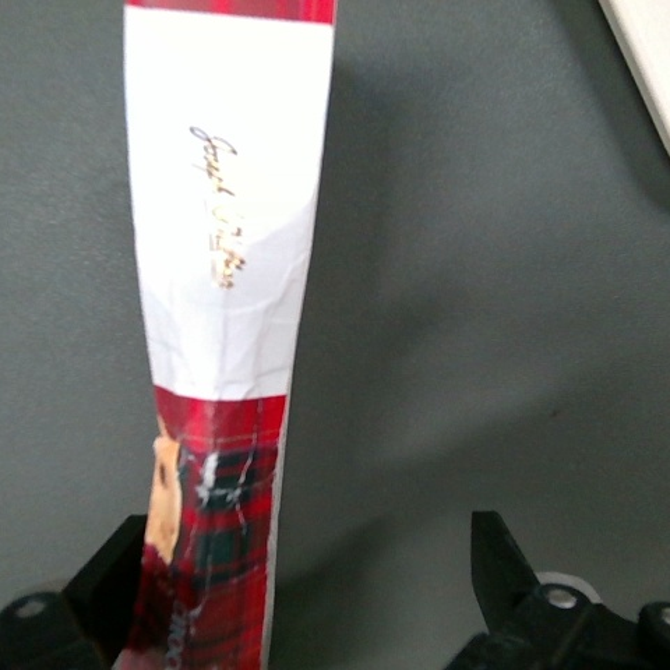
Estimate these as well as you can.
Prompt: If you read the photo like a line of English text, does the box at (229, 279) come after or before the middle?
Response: before

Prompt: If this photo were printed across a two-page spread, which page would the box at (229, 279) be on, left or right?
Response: left

